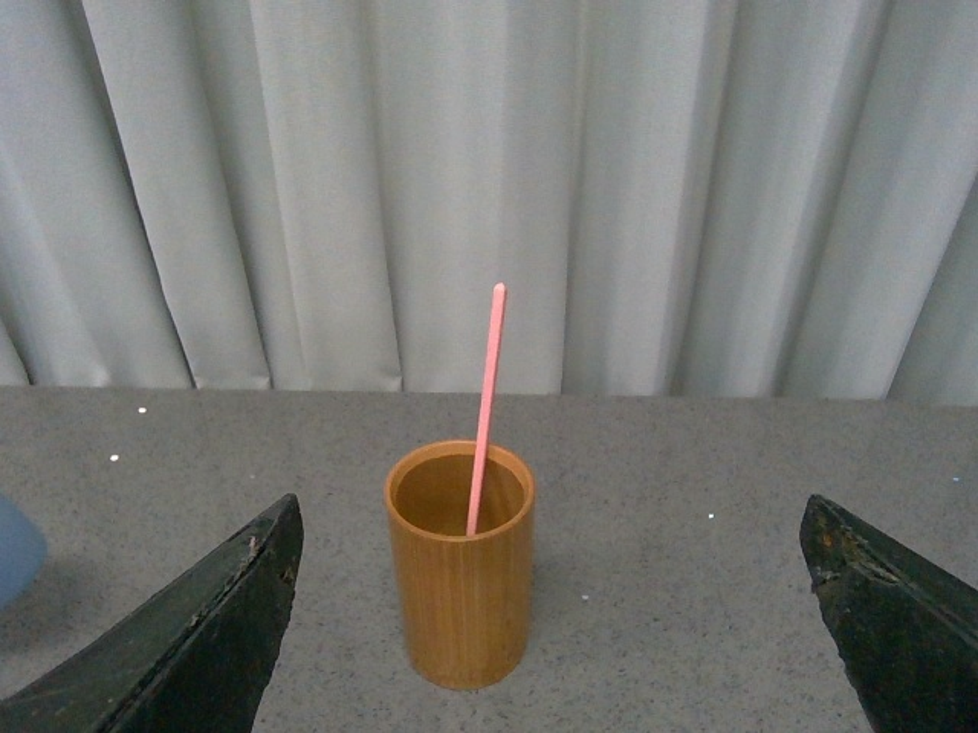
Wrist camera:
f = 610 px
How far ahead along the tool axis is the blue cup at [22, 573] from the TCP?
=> 18.9 centimeters
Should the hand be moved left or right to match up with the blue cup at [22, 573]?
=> Left
